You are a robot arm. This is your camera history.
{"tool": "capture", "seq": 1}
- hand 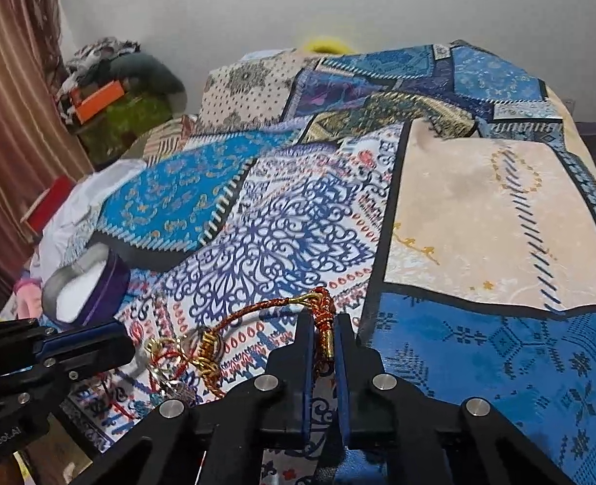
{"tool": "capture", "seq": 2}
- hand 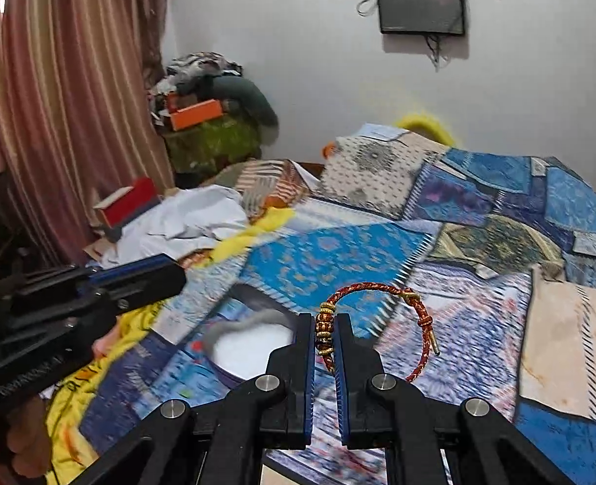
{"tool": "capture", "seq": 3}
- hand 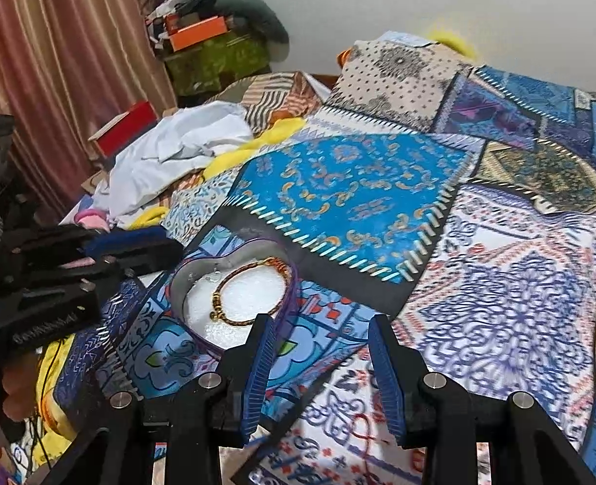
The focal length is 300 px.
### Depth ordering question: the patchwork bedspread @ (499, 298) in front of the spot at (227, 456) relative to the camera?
Nope

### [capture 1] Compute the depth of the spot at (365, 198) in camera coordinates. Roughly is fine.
About 19 centimeters

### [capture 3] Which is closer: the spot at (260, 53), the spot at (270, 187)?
The spot at (270, 187)

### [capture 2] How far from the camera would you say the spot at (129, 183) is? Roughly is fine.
About 167 centimeters

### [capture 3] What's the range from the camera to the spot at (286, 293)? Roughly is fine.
About 22 centimeters

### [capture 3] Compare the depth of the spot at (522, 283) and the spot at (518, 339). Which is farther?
The spot at (522, 283)

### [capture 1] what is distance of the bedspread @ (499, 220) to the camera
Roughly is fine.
About 18 centimeters

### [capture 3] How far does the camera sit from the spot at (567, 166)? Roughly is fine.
About 29 centimeters

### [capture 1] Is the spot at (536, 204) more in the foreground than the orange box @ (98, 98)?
Yep

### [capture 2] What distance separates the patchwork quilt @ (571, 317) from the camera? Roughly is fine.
About 24 centimeters

